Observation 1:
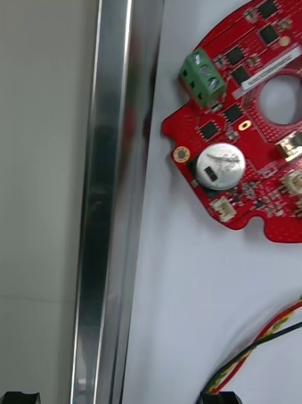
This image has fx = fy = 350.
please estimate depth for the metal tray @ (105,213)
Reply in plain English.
It's roughly 11.7 cm from the lens.
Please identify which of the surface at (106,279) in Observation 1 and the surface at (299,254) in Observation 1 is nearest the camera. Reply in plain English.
The surface at (106,279) in Observation 1 is the nearer one.
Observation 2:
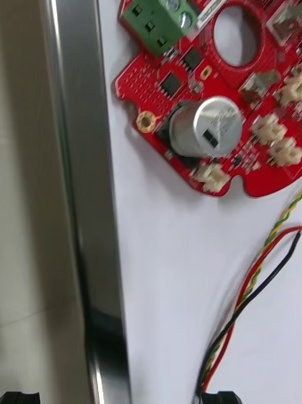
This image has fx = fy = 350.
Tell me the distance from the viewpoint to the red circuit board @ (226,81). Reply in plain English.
It's 12.4 cm away.
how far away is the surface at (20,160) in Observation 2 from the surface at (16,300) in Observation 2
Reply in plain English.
About 4.4 cm apart.
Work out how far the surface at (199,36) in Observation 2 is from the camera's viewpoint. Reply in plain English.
I'd estimate 11.7 cm.
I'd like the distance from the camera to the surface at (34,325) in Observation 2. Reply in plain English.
I'd estimate 11.1 cm.
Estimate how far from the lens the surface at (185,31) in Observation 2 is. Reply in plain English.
Close to 10.7 cm.
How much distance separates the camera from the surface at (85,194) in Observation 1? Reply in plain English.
It's about 11.7 cm away.
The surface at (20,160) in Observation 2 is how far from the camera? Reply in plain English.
9.9 cm from the camera.
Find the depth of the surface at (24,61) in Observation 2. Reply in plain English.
9.5 cm.
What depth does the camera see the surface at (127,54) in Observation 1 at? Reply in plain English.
The surface at (127,54) in Observation 1 sits about 11.0 cm away.
